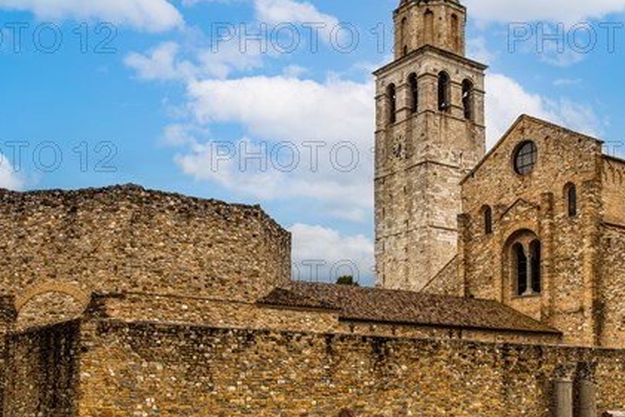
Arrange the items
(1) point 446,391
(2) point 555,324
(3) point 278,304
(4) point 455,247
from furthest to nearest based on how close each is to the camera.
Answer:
1. (4) point 455,247
2. (2) point 555,324
3. (3) point 278,304
4. (1) point 446,391

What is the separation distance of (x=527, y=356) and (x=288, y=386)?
24.7 ft

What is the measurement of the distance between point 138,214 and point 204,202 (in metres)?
1.94

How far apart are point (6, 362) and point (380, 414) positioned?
9451 mm

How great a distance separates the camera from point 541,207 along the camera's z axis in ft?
129

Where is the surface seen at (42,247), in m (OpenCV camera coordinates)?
(-7.35, 1.05, 25.36)

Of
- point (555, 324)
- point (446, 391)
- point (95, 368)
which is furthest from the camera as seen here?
point (555, 324)

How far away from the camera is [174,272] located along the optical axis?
2577 cm

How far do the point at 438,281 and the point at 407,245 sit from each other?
1722 cm

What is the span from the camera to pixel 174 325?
19.6 m

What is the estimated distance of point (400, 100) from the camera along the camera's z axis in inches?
2576

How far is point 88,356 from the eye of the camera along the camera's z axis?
18.7 m

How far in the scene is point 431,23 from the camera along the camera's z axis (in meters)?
64.8

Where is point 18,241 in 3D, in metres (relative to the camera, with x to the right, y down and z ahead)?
(-8.02, 0.89, 25.46)

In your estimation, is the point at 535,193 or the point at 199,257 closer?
the point at 199,257

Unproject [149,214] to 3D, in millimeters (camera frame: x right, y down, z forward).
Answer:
(-4512, 162, 25609)

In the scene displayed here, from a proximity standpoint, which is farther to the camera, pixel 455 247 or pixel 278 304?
pixel 455 247

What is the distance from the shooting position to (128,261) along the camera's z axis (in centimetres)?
2534

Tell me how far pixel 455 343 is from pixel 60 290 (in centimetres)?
1071

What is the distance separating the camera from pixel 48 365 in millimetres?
20517

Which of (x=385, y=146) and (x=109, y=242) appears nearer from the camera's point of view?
(x=109, y=242)

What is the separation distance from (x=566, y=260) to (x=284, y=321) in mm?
15881

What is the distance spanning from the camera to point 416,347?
74.6 feet
